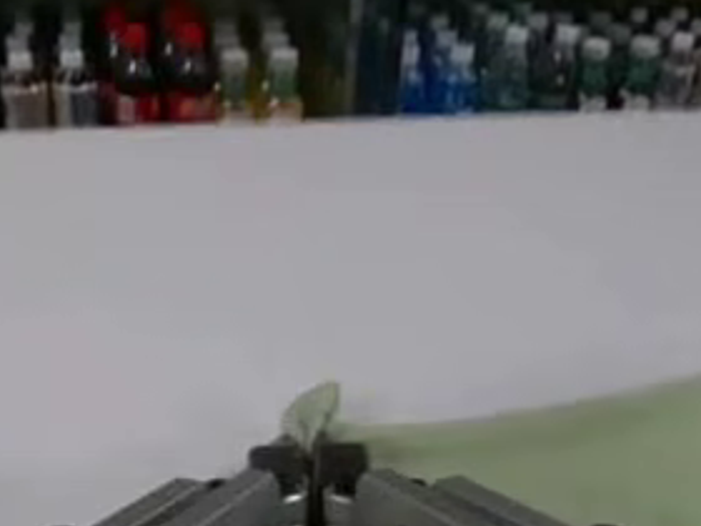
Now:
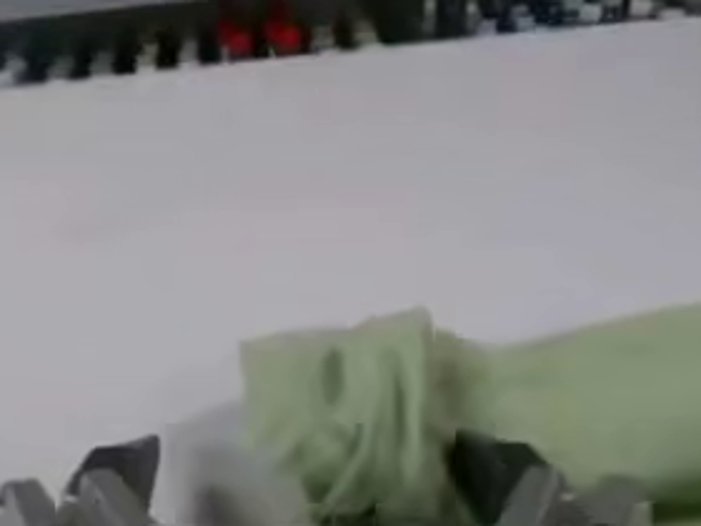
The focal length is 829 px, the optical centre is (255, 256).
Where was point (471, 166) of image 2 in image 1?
[553, 367]
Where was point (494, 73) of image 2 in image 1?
[528, 180]
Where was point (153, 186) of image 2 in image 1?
[60, 374]
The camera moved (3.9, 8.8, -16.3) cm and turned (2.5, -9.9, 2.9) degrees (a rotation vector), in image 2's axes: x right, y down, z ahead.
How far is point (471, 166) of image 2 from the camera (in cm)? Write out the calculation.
In image 1: (553, 367)
Lens distortion: small
Without the rotation = (553, 367) rotated by (-2.5, 9.9, -2.9) degrees = (737, 395)
Shift in x = 737 - 471 = 266 px
Pixels from centre = 737 - 255 = 482 px
Depth = (focal length × move right - pixels from centre × move ahead) / shift = (829 × 3.9 - 482 × (-16.3)) / 266 = (3233.1 - (-7856.6)) / 266 = 11089.7 / 266 = 41.7 cm
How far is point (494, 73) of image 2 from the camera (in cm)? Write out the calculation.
In image 1: (528, 180)
Lens distortion: small
Without the rotation = (528, 180) rotated by (-2.5, 9.9, -2.9) degrees = (693, 194)
Shift in x = 693 - 494 = 199 px
Pixels from centre = 693 - 255 = 438 px
Depth = (focal length × move right - pixels from centre × move ahead) / shift = (829 × 3.9 - 438 × (-16.3)) / 199 = (3233.1 - (-7139.4)) / 199 = 10372.5 / 199 = 52.1 cm
